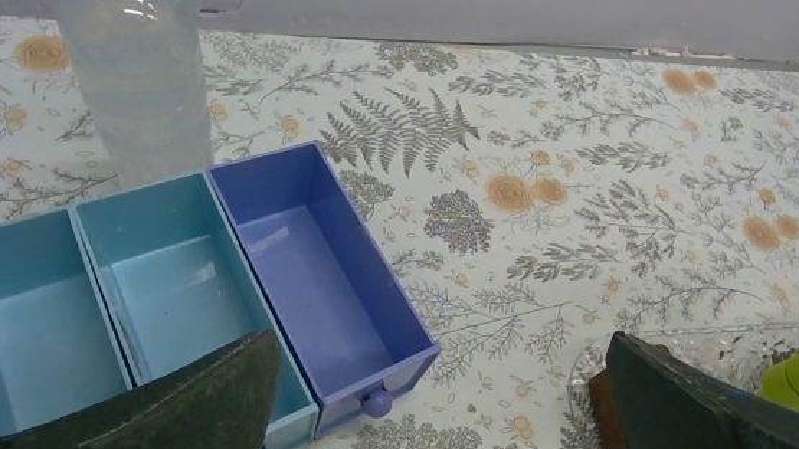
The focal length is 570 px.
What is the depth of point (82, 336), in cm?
34.5
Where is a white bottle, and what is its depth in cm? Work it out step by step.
Location: (130, 29)
Endpoints: (72, 64), (196, 33)
Apparent size = sqrt((196 - 72)^2 + (64 - 33)^2) = 128 px
Real size: about 6.2 cm
Depth = focal length * real size / apparent size = 570 * 6.2 / 128 = 27.6 cm
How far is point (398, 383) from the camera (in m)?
0.342
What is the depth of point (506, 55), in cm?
58.0
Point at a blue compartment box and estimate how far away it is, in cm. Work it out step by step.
Location: (363, 346)
Endpoints: (278, 151), (386, 410)
Apparent size = sqrt((386 - 278)^2 + (410 - 151)^2) = 281 px
Real size: about 18.0 cm
Depth = focal length * real size / apparent size = 570 * 18.0 / 281 = 36.5 cm
